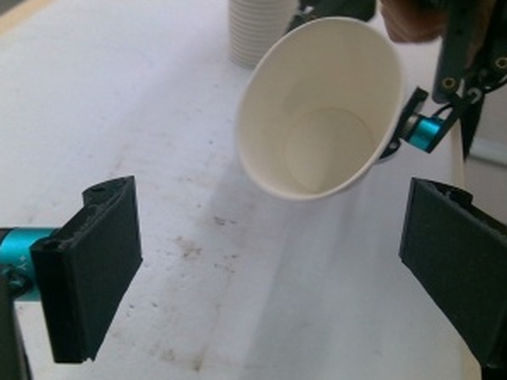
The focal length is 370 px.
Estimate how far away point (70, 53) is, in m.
0.41
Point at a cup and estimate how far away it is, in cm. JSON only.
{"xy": [320, 106], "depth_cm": 21.0}
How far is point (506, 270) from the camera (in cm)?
6.7
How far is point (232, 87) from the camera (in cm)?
37.3
